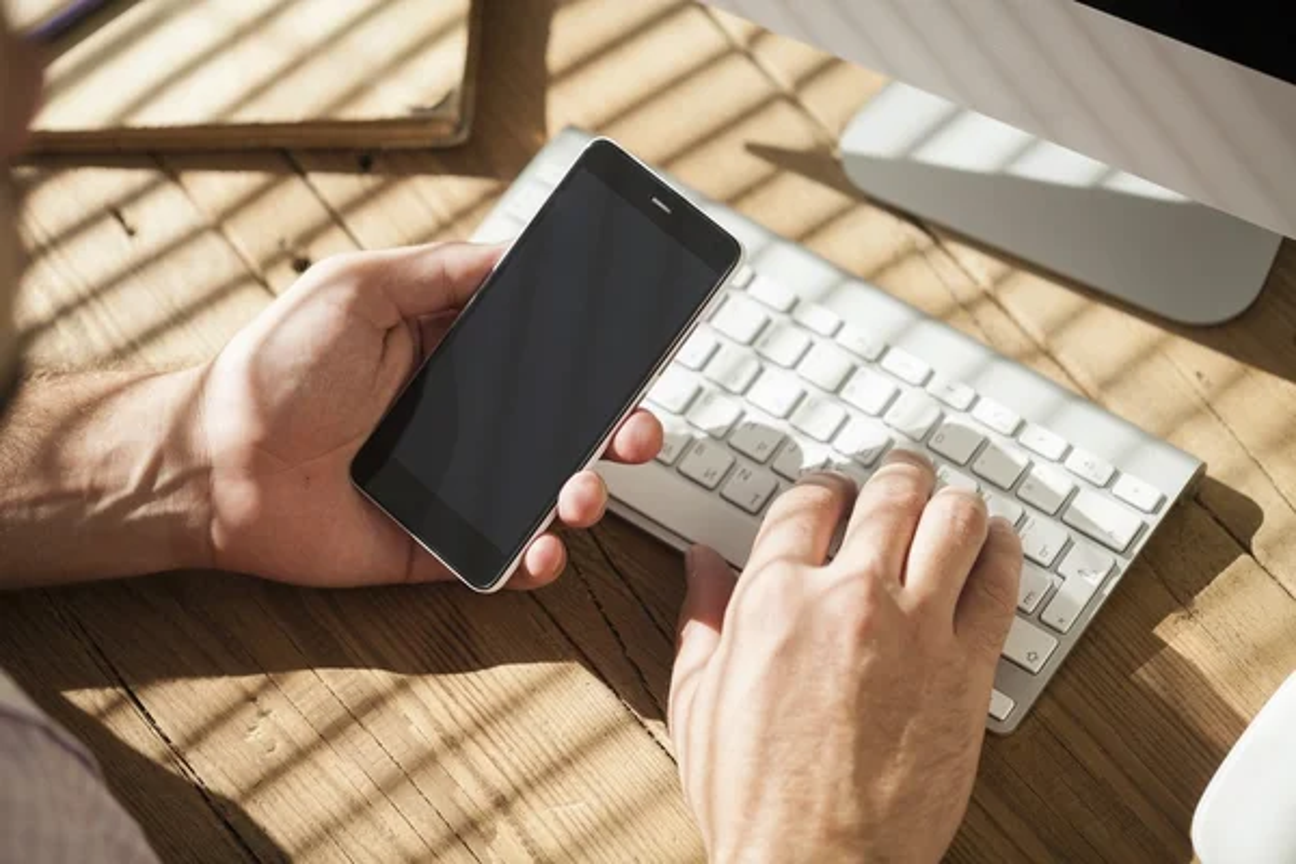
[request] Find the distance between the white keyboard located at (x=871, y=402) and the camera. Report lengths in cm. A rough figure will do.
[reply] 81 centimeters.
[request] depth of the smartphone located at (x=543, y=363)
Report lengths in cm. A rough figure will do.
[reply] 81 centimeters.
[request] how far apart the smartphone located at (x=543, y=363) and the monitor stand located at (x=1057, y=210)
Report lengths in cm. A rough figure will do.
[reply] 20 centimeters.
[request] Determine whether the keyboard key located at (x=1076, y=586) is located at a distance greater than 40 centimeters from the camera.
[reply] Yes.
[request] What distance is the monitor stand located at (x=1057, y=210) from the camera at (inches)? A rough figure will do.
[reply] 34 inches.
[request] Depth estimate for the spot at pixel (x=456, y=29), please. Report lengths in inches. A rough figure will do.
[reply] 36 inches.
